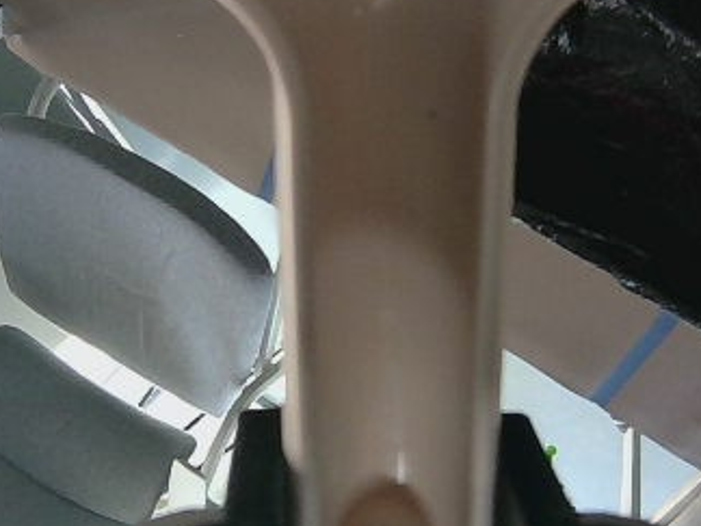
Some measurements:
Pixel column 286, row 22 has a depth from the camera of 5.1 inches.
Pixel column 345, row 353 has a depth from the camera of 5.2 inches.
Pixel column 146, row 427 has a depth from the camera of 75.1 inches.
